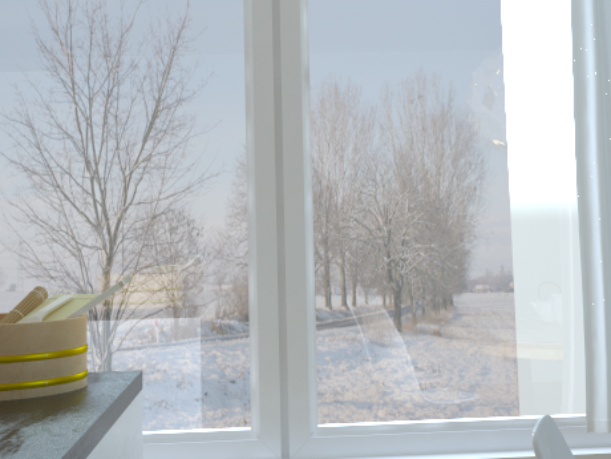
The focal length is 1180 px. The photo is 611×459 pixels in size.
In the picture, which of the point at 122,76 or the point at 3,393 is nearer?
the point at 3,393

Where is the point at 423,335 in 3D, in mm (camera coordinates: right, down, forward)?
(376, 335, 3807)

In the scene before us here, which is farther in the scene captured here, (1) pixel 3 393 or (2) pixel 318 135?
(2) pixel 318 135

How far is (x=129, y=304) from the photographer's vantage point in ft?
12.4

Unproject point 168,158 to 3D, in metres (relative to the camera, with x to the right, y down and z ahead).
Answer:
(-0.44, -0.23, 3.78)

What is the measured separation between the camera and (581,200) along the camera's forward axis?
3709mm

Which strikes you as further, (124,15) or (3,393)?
(124,15)

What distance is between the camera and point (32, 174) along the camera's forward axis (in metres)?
3.77

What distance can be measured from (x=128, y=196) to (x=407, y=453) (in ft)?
3.90

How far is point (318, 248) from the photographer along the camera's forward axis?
3.80 metres

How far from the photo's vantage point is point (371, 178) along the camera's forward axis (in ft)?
12.5

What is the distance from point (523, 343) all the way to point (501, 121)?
28.2 inches

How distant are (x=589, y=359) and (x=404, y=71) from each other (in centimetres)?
108

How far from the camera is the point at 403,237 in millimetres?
3805

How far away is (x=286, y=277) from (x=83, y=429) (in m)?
1.91

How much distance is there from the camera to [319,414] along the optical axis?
3.79 metres

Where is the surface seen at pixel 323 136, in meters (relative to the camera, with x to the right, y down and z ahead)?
(0.06, -0.30, 3.80)

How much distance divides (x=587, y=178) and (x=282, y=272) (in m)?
1.02

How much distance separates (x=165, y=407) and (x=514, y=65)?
156 cm

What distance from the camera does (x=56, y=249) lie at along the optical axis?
3771 mm

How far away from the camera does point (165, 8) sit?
378 cm
